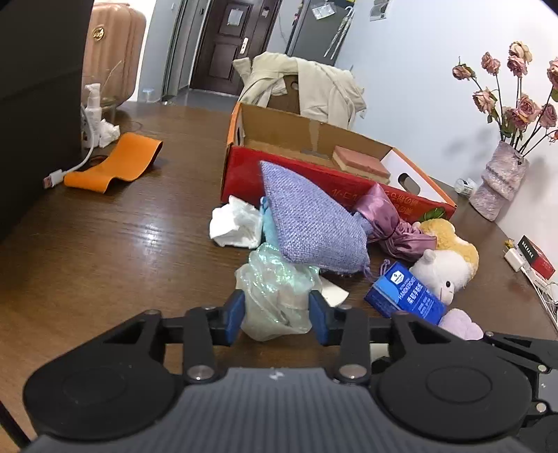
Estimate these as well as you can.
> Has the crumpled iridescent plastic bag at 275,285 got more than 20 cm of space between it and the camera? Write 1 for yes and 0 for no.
0
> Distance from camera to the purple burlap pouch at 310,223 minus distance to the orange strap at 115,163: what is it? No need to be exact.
-9 cm
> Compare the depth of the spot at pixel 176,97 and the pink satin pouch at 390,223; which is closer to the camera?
The pink satin pouch at 390,223
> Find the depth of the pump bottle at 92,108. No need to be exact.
27 cm
